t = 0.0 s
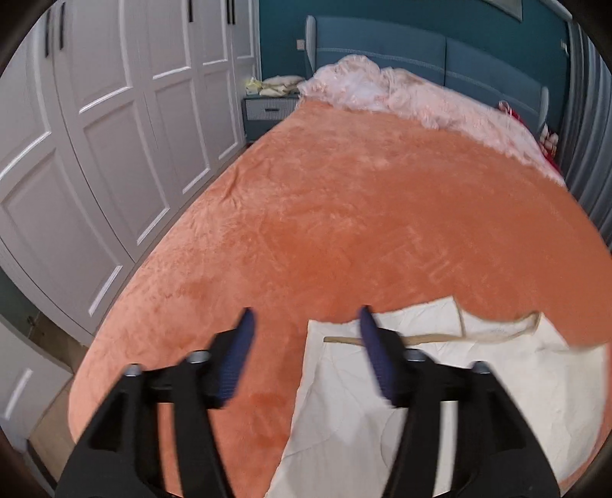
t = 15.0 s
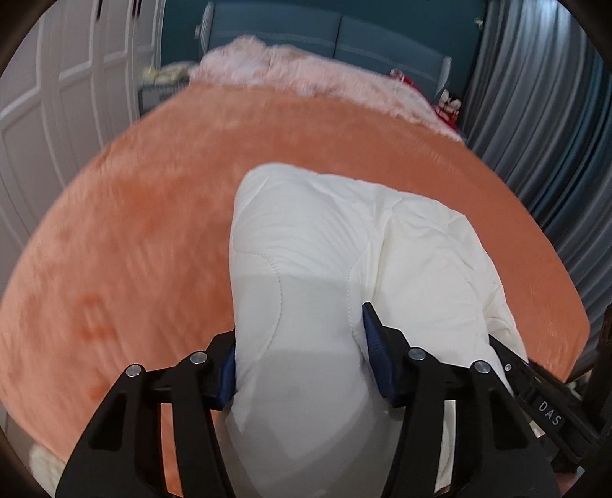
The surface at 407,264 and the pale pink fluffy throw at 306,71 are 1330mm apart.
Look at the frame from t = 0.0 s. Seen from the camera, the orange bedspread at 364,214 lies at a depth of 429mm.
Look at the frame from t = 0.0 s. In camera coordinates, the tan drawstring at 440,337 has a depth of 239mm.
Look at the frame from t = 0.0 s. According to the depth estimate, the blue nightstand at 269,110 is 1440mm from the camera.
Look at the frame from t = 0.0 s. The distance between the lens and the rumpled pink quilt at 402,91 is 944mm.
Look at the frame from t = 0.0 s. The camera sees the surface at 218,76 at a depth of 1095mm.
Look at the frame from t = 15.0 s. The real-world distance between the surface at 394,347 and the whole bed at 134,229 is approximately 376mm.
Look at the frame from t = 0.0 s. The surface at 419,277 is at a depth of 332mm.
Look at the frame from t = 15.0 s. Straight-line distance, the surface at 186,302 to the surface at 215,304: 37mm.
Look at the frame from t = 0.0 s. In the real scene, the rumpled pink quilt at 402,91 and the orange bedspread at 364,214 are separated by 983mm, point to point.
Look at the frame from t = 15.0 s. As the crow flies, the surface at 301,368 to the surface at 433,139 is 1294mm.
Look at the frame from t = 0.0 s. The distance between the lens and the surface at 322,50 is 1155mm.
